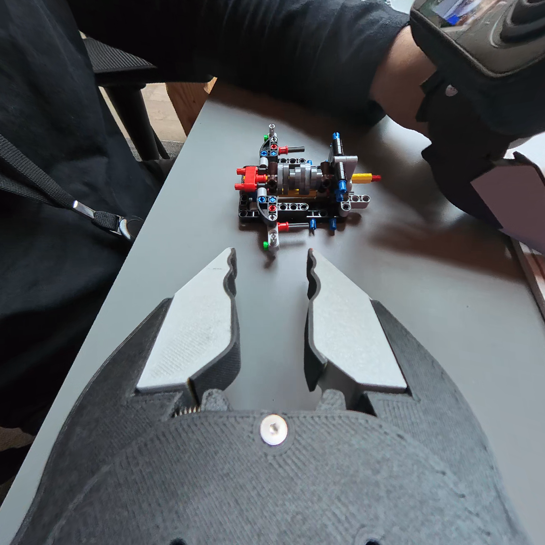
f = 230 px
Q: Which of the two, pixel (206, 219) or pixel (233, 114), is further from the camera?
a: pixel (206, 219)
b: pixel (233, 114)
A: b
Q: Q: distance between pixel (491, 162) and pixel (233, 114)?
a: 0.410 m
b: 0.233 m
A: b
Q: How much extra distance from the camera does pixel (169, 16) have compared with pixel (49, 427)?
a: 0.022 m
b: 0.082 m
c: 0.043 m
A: b
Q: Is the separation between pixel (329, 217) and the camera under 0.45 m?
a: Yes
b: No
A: a
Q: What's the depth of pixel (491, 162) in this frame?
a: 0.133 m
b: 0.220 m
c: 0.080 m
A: a
